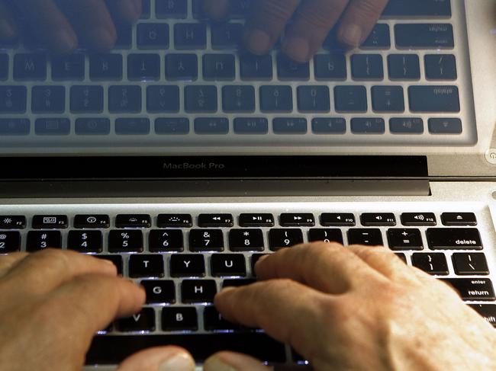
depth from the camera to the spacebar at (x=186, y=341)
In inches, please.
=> 15.1
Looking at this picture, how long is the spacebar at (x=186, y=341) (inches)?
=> 3.5
